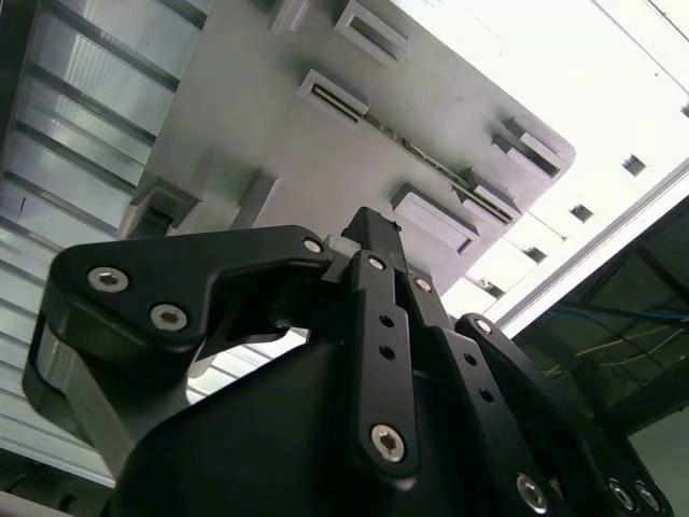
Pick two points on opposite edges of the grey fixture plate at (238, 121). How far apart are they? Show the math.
Actual size: about 21.8 cm
Edges: (180, 84), (552, 182)
Size in pixels = sqrt((552 - 180)^2 + (182 - 84)^2) = 385 px
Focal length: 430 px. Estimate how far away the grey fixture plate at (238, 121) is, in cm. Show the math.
Depth = focal length * actual size / size in pixels = 430 * 21.8 / 385 = 24.3 cm
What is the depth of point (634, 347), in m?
1.320
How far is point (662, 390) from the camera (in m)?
1.306
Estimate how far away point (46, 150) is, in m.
0.271
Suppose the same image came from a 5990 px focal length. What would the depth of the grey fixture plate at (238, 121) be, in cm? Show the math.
Depth = focal length * actual size / size in pixels = 5990 * 21.8 / 385 = 339.2 cm
